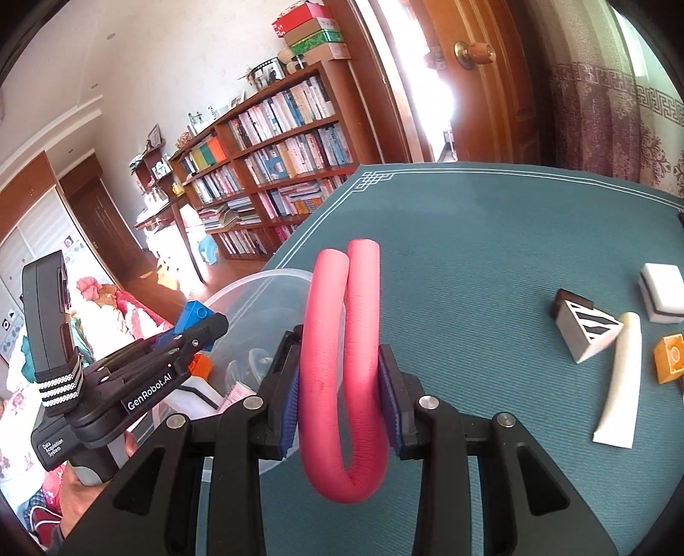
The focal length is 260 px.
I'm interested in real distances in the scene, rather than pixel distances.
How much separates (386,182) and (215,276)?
203.6cm

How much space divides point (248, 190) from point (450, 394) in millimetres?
1620

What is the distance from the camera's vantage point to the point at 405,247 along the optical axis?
288 mm

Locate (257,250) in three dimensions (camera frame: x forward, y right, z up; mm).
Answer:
(1996, -630, 272)

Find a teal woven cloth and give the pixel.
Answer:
[492,240]

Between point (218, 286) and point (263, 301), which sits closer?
point (263, 301)

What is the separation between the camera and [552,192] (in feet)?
0.843

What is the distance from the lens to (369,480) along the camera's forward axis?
8.0 cm

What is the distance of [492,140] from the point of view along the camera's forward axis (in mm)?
484

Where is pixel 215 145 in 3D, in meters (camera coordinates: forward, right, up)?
(1.450, -0.823, 0.941)

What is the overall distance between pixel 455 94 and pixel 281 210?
133.8 centimetres

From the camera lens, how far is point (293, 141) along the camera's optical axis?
3.878ft

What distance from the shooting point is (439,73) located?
37.0 centimetres

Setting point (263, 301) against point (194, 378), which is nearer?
point (194, 378)

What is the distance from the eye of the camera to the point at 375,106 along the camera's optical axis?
1013 mm

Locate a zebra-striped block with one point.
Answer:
(588,332)

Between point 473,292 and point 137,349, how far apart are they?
0.954 feet

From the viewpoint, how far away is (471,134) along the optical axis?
447 millimetres

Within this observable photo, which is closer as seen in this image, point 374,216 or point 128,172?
point 374,216
